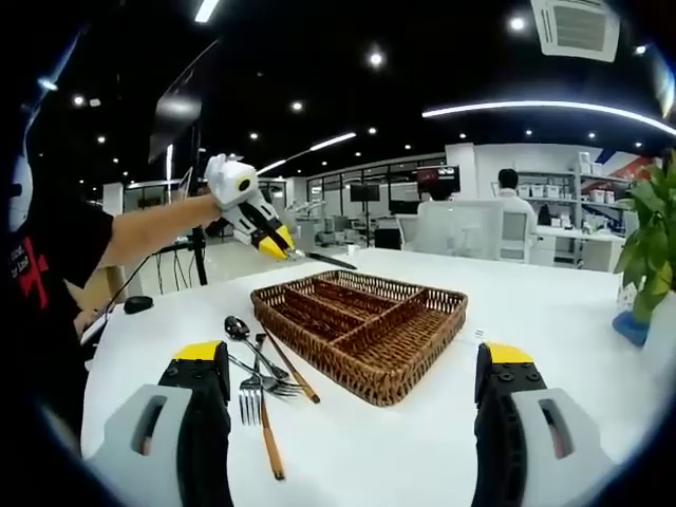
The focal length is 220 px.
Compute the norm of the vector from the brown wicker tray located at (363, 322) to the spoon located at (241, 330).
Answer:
Best guess: 21.4 cm.
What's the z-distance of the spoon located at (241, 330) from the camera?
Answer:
The camera is 33.6 cm from the spoon located at (241, 330).
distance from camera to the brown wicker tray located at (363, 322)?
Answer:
The brown wicker tray located at (363, 322) sits about 31.0 cm away.
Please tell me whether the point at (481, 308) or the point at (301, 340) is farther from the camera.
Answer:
It would be the point at (481, 308).
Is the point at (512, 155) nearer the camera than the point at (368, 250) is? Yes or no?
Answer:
no
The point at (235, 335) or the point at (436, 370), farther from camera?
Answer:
The point at (235, 335) is deeper.
